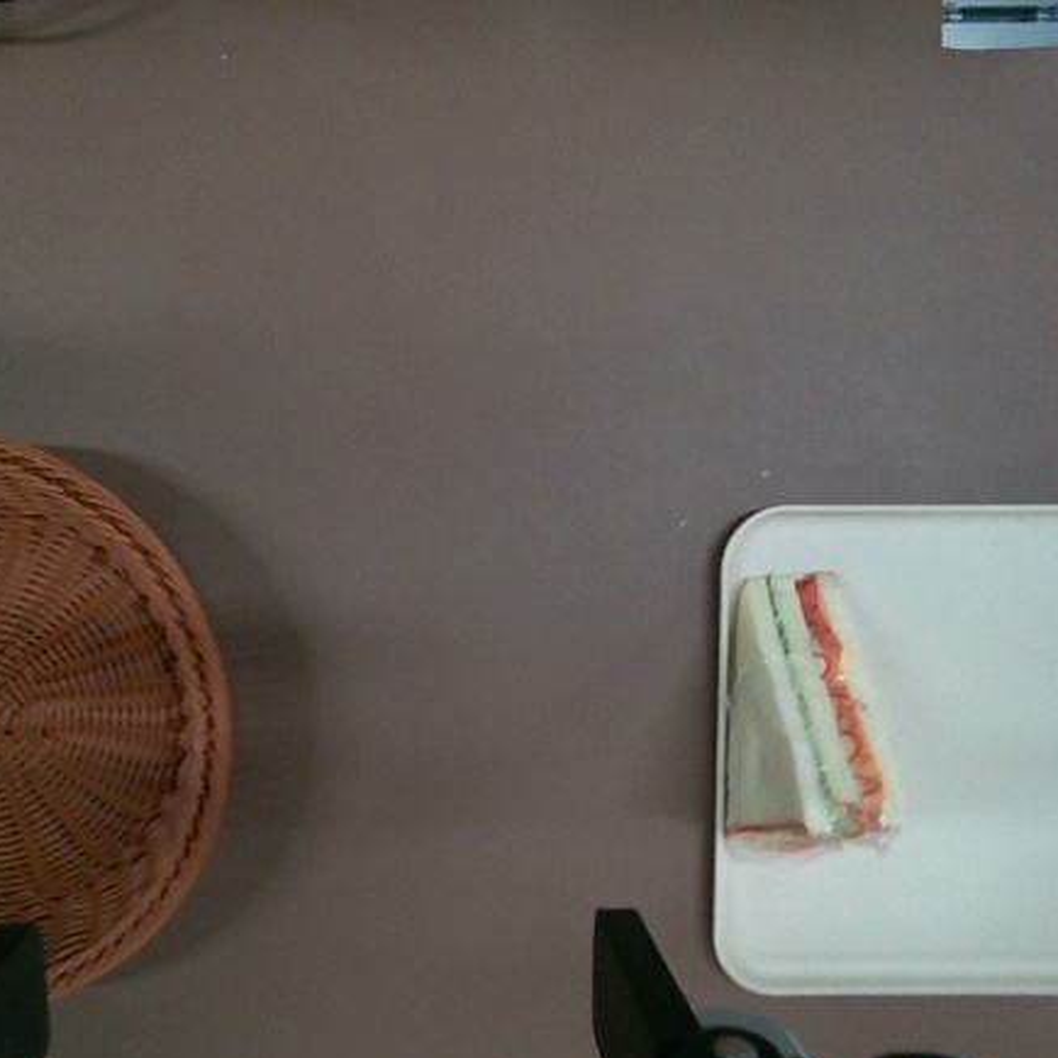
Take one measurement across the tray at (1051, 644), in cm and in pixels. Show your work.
Actual size ≈ 26.7 cm
Opposite edges: (973, 508), (973, 993)
Size in the image = 993 - 508 = 485 px
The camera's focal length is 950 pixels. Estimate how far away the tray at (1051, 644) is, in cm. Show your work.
Depth = focal length × actual size / size in the image = 950 × 26.7 / 485 = 52.3 cm
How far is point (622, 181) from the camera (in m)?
0.495
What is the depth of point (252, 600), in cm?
51.3
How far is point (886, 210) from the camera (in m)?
0.493
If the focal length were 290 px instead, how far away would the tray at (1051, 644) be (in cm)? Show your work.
Depth = focal length × actual size / size in the image = 290 × 26.7 / 485 = 16.0 cm
